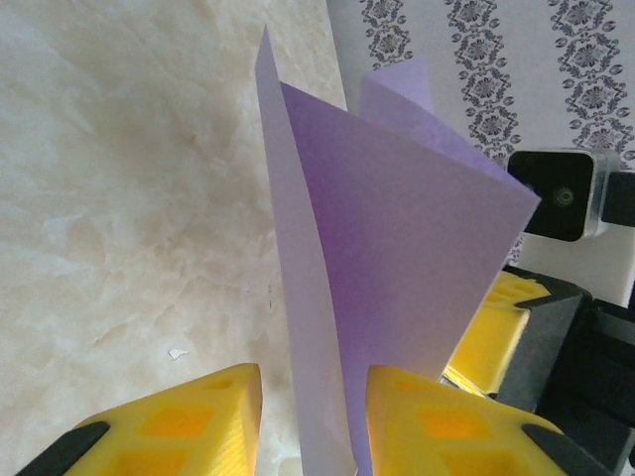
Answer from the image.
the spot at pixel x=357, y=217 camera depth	10.5 cm
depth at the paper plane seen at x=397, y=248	10.4 cm
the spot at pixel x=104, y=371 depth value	20.4 cm
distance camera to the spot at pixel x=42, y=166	19.3 cm
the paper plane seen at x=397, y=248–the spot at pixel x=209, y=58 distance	29.4 cm
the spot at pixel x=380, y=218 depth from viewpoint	10.3 cm
